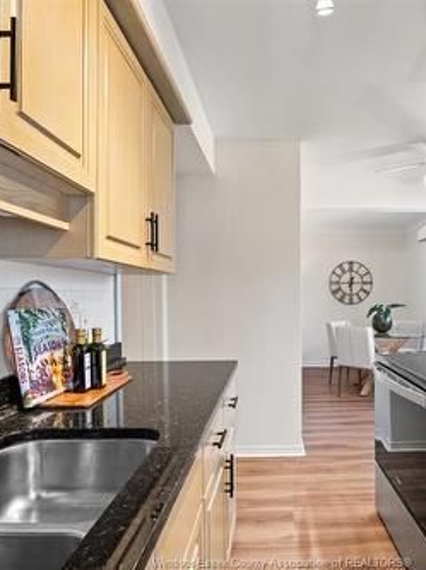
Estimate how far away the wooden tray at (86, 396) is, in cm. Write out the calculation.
Edge pixels: (38, 407), (129, 372)
True size ≈ 32.5 cm
Size in the image = √((129 - 38)² + (407 - 372)²) = 97 px
Focal length ≈ 470 px
Depth = focal length × true size / size in the image = 470 × 32.5 / 97 = 157.5 cm
